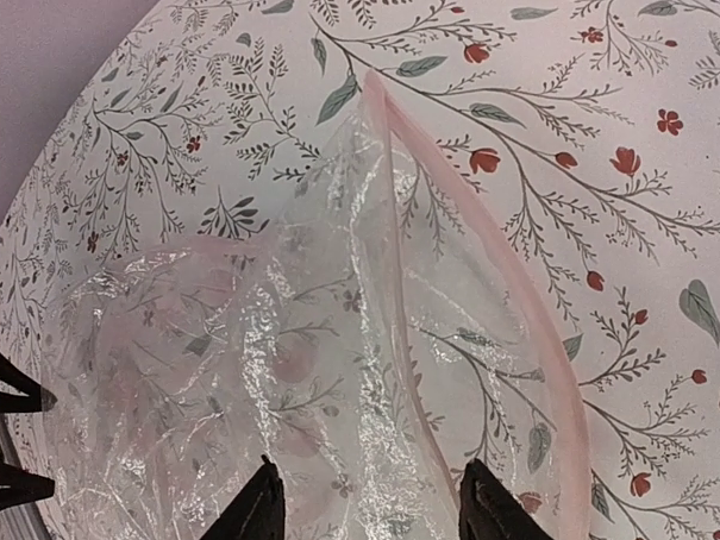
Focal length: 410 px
Quick one: pixel (227, 280) nearer the lens than pixel (500, 217)? Write 1 for yes and 0 for no.
Answer:
0
Between pixel (332, 17) and pixel (179, 458), which is further from where the shot was taken?
Answer:
Pixel (332, 17)
What's the straight distance from pixel (124, 94) over to pixel (179, 458)?
Answer:
33.6 centimeters
Which is closer to the camera if you compare pixel (129, 186) and pixel (658, 496)?
Answer:
Pixel (658, 496)
